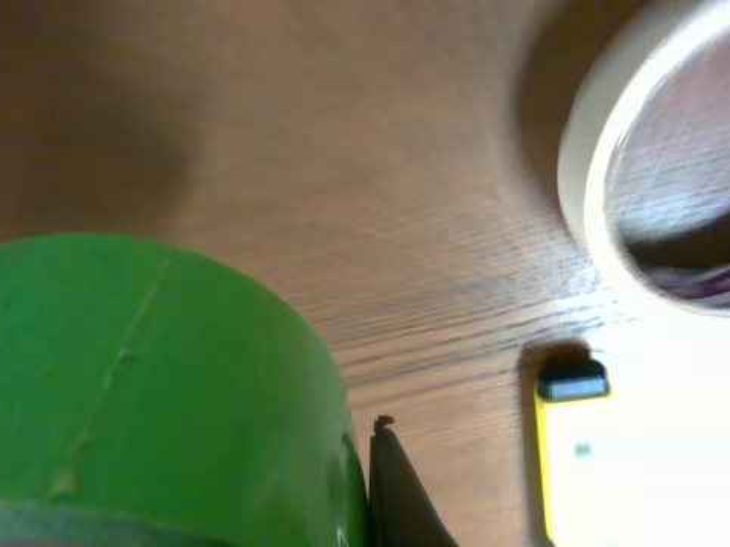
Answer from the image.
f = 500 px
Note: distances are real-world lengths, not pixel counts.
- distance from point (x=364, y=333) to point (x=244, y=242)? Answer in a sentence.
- The distance of point (x=364, y=333) from point (x=244, y=242) is about 5.6 cm.
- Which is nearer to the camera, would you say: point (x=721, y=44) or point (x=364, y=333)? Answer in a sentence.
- Depth-wise, of point (x=721, y=44) and point (x=364, y=333), the nearer is point (x=721, y=44).
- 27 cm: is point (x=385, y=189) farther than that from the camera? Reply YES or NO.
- NO.
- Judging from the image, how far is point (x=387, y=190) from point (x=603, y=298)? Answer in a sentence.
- From point (x=387, y=190) to point (x=603, y=298) it is 8.5 cm.
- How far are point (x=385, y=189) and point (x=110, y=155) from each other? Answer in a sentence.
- Point (x=385, y=189) and point (x=110, y=155) are 9.3 cm apart.
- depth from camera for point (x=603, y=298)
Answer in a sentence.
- The distance between the camera and point (x=603, y=298) comes out to 17.5 cm.
